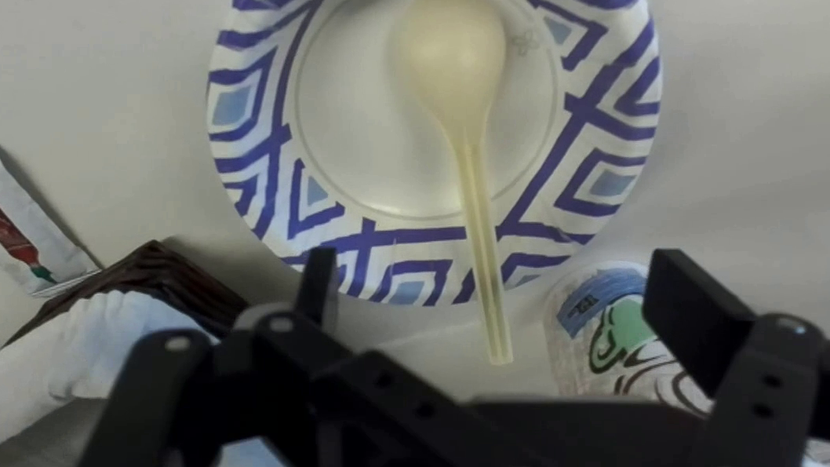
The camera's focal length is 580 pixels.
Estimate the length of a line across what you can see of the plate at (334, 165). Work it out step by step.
Actual size ≈ 14.8 cm
Edges: (207, 118), (657, 118)
Size in the image = 657 - 207 = 450 px
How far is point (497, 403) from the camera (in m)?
0.10
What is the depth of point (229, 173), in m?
0.20
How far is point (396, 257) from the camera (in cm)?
23.5
